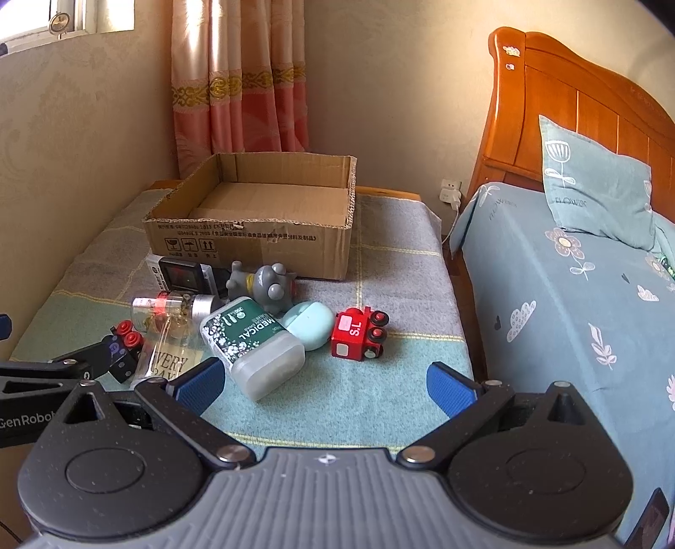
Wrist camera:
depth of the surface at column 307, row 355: 30.1 centimeters
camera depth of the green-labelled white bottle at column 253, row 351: 25.0 centimeters
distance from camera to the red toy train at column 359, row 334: 28.7 centimeters
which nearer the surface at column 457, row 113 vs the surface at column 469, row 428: The surface at column 469, row 428
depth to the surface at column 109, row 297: 33.9 centimeters
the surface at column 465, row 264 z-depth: 106.1 centimeters
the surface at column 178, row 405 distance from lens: 7.3 centimeters
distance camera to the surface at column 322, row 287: 37.0 centimeters
